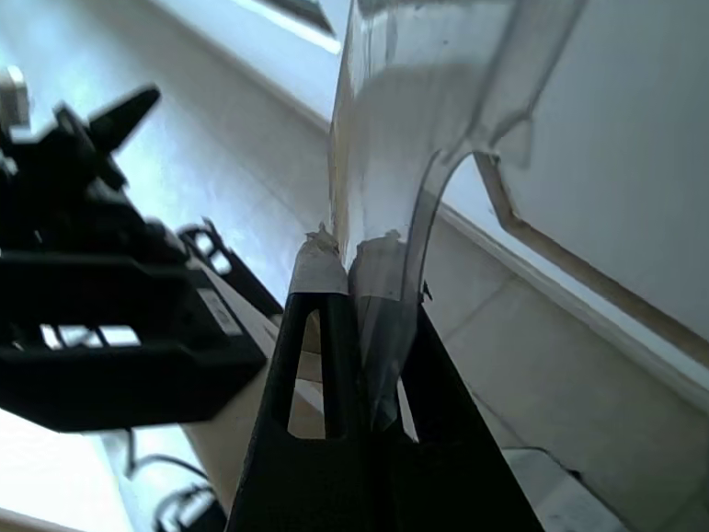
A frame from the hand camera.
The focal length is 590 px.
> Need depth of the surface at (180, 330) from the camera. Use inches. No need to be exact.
12 inches
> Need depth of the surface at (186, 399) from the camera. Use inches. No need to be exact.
11 inches
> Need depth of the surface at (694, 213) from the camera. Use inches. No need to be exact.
32 inches
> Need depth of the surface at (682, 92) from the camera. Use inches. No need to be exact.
27 inches
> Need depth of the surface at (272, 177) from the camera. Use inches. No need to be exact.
88 inches
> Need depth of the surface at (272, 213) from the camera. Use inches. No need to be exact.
85 inches
